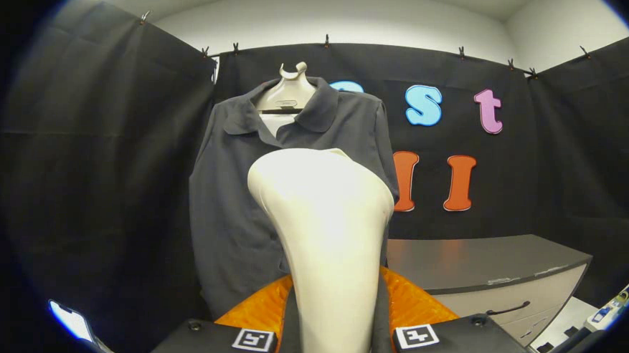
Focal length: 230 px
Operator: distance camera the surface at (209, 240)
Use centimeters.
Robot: It's about 46.6 centimetres away.
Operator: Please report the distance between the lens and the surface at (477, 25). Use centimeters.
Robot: I'd estimate 131.0 centimetres.
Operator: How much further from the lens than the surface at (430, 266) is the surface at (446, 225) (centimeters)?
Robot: 68.2 centimetres more distance.
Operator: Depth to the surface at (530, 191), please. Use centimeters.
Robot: Close to 101.1 centimetres.
